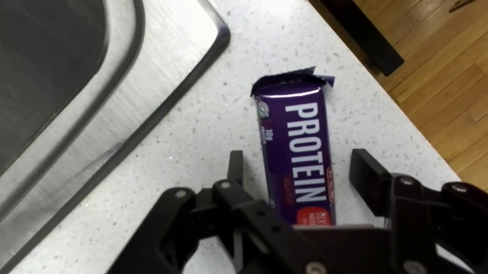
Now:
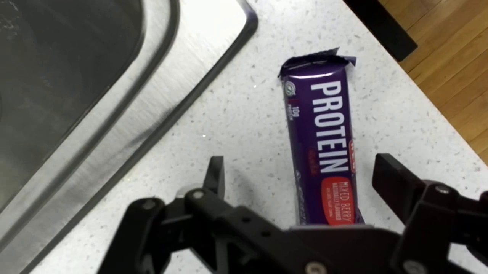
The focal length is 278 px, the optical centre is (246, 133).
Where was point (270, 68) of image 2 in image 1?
[243, 86]
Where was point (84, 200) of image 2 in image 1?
[36, 227]
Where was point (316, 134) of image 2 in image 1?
[291, 159]
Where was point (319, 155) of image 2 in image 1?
[295, 183]
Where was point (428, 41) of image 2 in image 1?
[415, 56]
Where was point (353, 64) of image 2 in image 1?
[330, 85]
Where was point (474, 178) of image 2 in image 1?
hidden
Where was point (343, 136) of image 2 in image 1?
[320, 162]
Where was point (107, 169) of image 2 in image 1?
[62, 193]
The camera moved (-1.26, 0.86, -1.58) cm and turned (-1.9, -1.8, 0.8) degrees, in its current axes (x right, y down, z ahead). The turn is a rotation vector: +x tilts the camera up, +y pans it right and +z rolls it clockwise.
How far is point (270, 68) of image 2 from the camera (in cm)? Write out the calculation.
In image 1: (243, 86)
Lens distortion: small
With the camera's turn undone = (243, 86) rotated by (1.9, 1.8, -0.8) degrees = (251, 76)
Disparity in x = 251 - 270 = -19 px
Pixels from centre = 251 - 246 = 5 px
Depth = (focal length * move right - pixels from centre * move ahead) / disparity = (278 * (-1.26) - 5 * (-1.58)) / (-19) = (-350.28 - (-7.9)) / (-19) = -342.38 / (-19) = 18.0 cm
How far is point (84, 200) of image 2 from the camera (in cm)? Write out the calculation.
In image 1: (36, 227)
Lens distortion: small
With the camera's turn undone = (36, 227) rotated by (1.9, 1.8, -0.8) degrees = (53, 218)
Disparity in x = 53 - 84 = -31 px
Pixels from centre = 53 - 246 = -193 px
Depth = (focal length * move right - pixels from centre * move ahead) / disparity = (278 * (-1.26) - (-193) * (-1.58)) / (-31) = (-350.28 - 304.94) / (-31) = -655.22 / (-31) = 21.1 cm
